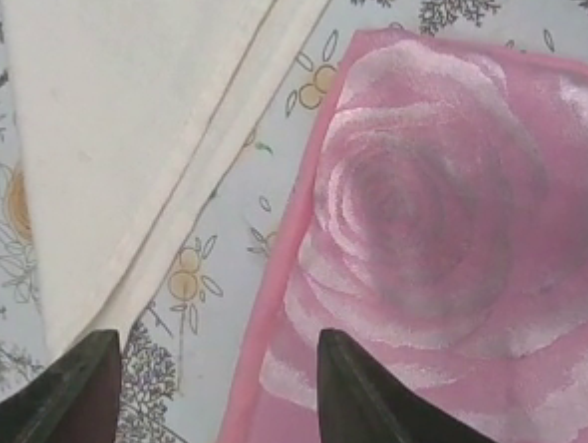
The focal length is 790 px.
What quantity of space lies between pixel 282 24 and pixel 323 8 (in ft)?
0.05

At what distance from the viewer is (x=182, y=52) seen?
0.29m

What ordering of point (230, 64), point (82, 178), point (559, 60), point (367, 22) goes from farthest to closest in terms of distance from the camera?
point (82, 178) → point (230, 64) → point (367, 22) → point (559, 60)

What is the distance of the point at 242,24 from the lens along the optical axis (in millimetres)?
284

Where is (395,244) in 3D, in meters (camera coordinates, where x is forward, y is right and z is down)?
(0.243, 0.031, 0.007)

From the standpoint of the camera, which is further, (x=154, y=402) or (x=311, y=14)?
(x=154, y=402)

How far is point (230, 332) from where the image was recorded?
28.2 centimetres

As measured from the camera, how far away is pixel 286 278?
257 mm

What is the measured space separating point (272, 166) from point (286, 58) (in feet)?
0.12

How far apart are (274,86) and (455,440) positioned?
0.659 feet

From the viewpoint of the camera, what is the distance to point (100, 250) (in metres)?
0.31

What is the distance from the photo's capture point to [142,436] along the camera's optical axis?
0.30m

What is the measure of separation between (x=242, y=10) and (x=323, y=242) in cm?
9.4

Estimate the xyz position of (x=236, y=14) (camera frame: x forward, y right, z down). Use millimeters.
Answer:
(285, -21, -74)

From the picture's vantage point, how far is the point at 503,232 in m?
0.23

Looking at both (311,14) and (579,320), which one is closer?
(579,320)

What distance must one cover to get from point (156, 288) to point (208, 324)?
26 mm

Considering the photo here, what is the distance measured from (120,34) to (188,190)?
70mm

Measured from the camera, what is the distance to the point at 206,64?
0.950 ft

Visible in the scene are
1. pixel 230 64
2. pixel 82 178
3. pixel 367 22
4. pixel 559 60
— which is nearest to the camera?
pixel 559 60

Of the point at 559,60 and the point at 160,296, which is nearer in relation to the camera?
the point at 559,60

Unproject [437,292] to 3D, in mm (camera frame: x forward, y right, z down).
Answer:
(241, 43, 22)

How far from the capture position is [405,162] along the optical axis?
238mm
